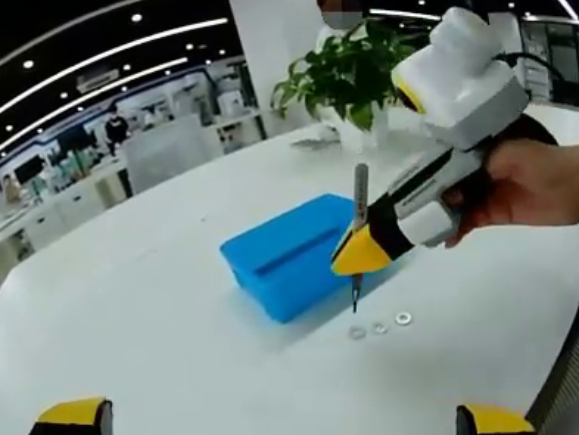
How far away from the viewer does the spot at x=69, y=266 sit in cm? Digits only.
61.3
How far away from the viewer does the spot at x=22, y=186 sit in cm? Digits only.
365.0
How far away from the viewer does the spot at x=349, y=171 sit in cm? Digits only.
65.0
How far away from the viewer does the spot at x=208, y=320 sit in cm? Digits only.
32.5
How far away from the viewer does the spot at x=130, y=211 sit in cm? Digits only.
85.1
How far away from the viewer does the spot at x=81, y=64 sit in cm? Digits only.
325.3
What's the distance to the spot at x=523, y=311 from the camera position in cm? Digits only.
21.9
